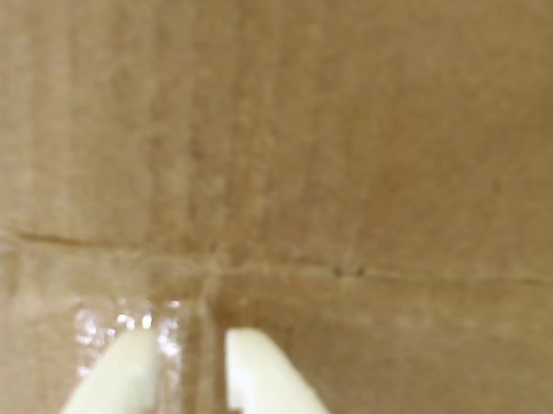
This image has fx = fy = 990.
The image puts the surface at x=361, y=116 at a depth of 10 cm.
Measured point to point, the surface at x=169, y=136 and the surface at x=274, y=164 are 1 cm apart.
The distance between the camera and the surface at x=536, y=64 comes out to 10 cm.
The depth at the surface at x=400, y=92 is 10 cm.
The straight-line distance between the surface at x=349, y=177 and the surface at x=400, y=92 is 1 cm.
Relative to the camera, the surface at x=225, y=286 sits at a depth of 10 cm.
